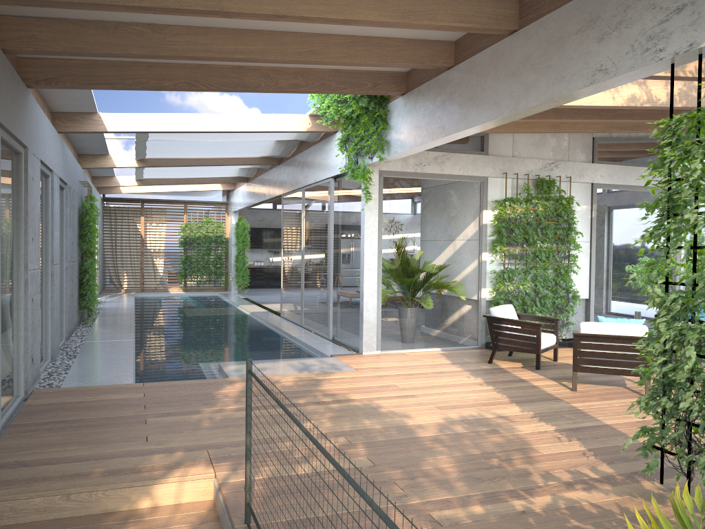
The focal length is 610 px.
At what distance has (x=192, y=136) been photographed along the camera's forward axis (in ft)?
33.3

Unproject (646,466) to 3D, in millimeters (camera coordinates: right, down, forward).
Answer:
(2080, 1431, 4325)

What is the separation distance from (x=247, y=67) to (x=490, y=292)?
493 cm

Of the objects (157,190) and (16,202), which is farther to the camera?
(157,190)

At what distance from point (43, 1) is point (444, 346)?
6.94 metres

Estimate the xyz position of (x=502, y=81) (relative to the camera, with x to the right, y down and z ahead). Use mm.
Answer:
(1338, -1633, 5454)

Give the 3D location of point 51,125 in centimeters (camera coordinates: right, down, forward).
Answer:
(-379, -174, 767)

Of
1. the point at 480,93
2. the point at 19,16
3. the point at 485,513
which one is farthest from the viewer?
the point at 480,93

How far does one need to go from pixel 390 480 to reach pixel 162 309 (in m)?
12.6

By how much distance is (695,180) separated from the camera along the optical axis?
11.9 feet

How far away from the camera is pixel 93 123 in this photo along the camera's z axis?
28.5ft

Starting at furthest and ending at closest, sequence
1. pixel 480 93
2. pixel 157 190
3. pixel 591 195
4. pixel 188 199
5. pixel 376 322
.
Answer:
pixel 188 199 → pixel 157 190 → pixel 591 195 → pixel 376 322 → pixel 480 93

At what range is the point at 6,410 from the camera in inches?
214

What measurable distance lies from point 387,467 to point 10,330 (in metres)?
3.72

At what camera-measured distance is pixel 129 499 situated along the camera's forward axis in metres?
3.91

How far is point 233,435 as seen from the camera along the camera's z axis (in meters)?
4.91

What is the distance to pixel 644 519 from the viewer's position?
3474 mm

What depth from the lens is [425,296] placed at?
9.13 meters

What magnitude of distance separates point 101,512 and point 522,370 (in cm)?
539

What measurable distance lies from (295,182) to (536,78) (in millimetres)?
7986

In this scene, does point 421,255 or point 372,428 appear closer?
point 372,428

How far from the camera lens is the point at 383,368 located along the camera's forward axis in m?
7.74

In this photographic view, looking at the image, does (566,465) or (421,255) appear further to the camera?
(421,255)
